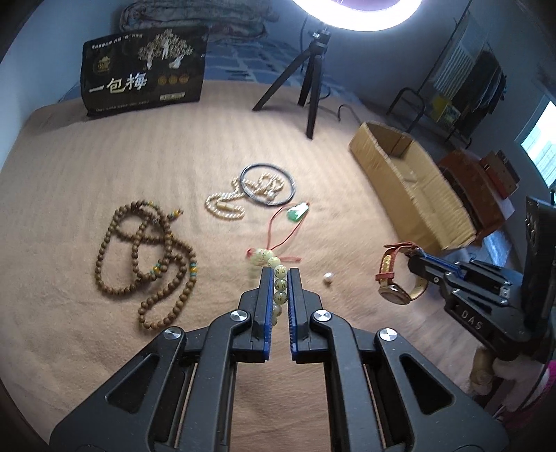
How big is the depth gap between the point at (440,121) and the point at (297,36), in centimetres?
About 37.6 cm
Estimate the distance between the camera and the point at (450,165). Use centimetres.
About 121.3 cm
how far the point at (175,313) from the point at (301,234)
Use centimetres.
About 15.4 cm
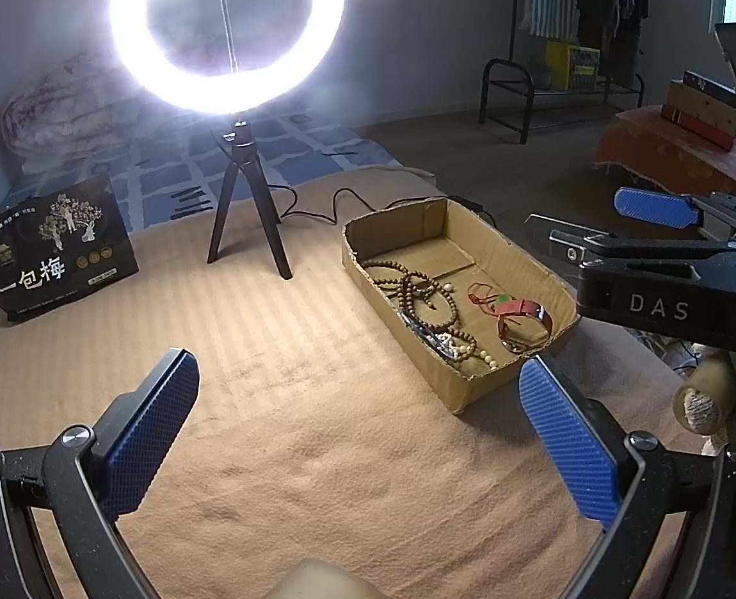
Estimate the distance between the camera and the point at (285,300). Use centimetres.
About 47.1 cm
how far the point at (361,439) from the point at (384,532)
Use centimetres.
About 9.1 cm
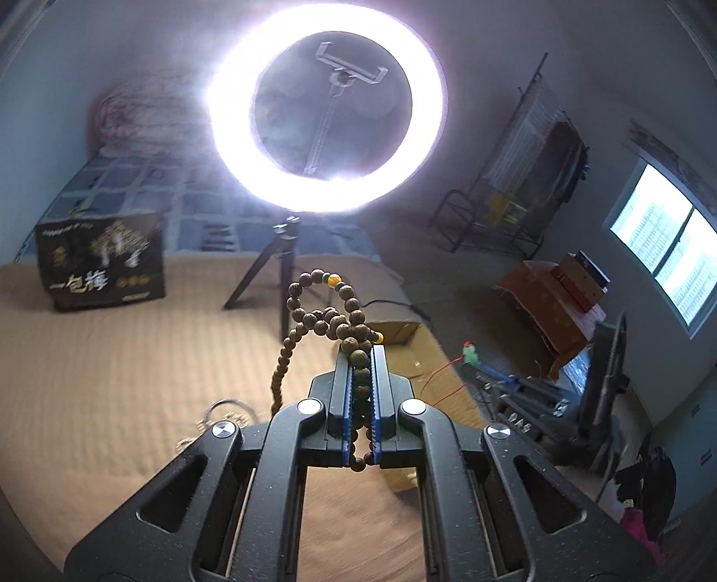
Estimate the distance between the camera and the point at (375,290). Use centimetres.
About 63.1 cm
how far the point at (395,367) from the point at (556,224)
Use centimetres.
About 310.3 cm
